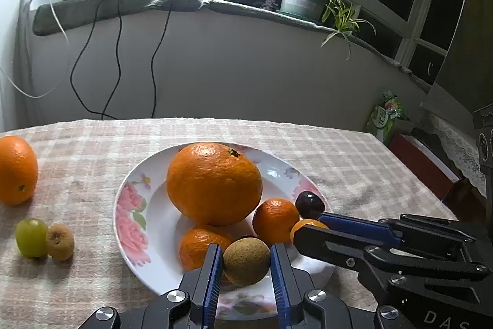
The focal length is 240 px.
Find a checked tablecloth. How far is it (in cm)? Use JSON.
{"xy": [75, 148], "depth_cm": 23.3}
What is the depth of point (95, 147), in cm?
24.5
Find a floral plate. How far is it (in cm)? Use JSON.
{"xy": [130, 210], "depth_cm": 16.2}
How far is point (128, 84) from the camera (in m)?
0.485
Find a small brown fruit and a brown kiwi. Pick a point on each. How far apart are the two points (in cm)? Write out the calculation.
Small brown fruit: at (60, 242), depth: about 13.1 cm
Brown kiwi: at (247, 261), depth: about 11.4 cm
Offset across the image: about 13.5 cm
Depth offset = 13.1 - 11.4 = 1.7 cm
Straight-line distance = sqrt(offset across the image^2 + depth offset^2) = sqrt(13.5^2 + 1.7^2) = 13.6 cm
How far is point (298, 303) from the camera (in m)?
0.075
